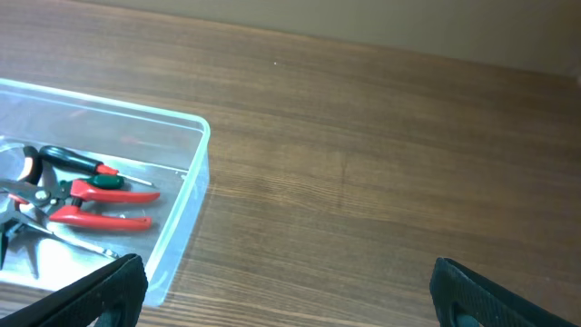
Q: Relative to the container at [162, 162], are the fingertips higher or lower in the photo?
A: lower
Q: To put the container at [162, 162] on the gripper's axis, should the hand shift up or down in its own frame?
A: down
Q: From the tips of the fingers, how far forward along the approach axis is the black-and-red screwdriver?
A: 24.6 centimeters
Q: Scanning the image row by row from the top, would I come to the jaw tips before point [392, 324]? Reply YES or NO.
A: YES
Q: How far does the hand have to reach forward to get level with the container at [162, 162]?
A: 28.0 centimeters
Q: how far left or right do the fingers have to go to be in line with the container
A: left: 16.8 centimeters
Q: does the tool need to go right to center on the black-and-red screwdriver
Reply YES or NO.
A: NO
